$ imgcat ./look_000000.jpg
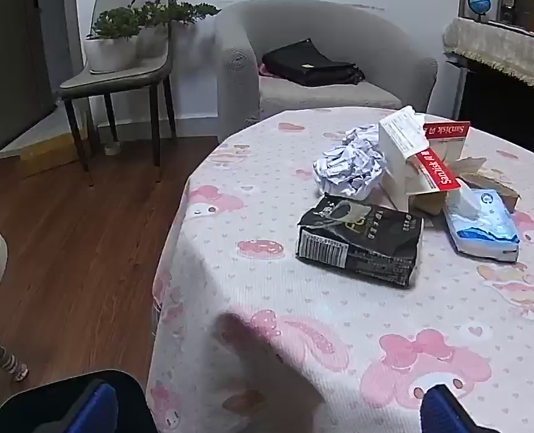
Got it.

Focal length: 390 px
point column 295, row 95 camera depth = 117 cm
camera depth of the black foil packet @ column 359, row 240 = 22 cm
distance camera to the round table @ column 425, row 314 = 20 cm
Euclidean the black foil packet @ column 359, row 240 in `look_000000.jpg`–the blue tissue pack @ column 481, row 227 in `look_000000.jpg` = 11 cm
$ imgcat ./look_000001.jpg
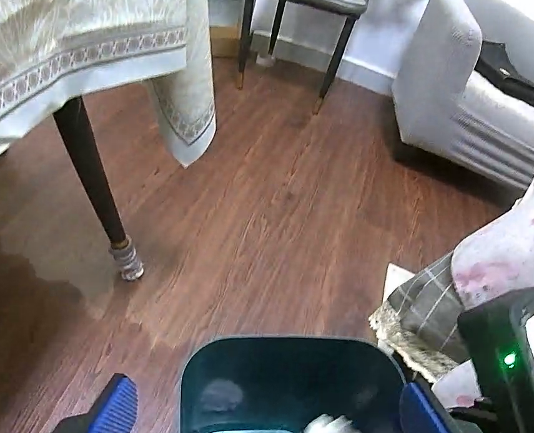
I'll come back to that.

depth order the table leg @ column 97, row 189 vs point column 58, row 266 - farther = point column 58, row 266
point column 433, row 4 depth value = 103 cm
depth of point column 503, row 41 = 122 cm
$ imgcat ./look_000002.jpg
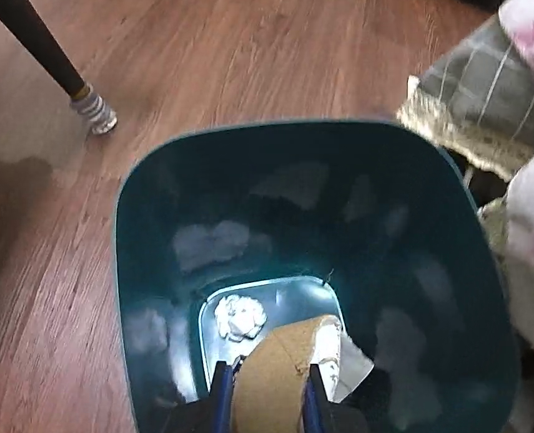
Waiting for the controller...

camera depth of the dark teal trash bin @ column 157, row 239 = 28 cm
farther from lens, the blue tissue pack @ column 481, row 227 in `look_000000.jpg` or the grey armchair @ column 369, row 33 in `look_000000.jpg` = the grey armchair
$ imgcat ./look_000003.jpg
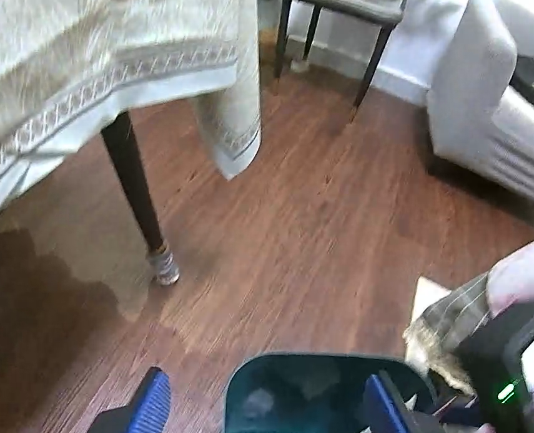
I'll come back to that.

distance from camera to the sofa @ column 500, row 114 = 93 cm
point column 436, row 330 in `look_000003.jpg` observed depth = 43 cm
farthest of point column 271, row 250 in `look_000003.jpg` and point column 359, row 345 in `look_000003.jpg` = point column 271, row 250 in `look_000003.jpg`
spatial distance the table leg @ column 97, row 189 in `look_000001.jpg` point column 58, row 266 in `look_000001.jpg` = 26 cm
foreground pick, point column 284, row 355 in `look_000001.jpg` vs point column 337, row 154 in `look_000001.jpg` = point column 284, row 355 in `look_000001.jpg`
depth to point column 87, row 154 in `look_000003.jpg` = 97 cm
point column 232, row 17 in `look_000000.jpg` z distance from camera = 123 cm
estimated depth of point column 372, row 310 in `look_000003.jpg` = 76 cm
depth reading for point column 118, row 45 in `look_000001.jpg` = 31 cm
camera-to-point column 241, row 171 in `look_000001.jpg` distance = 100 cm
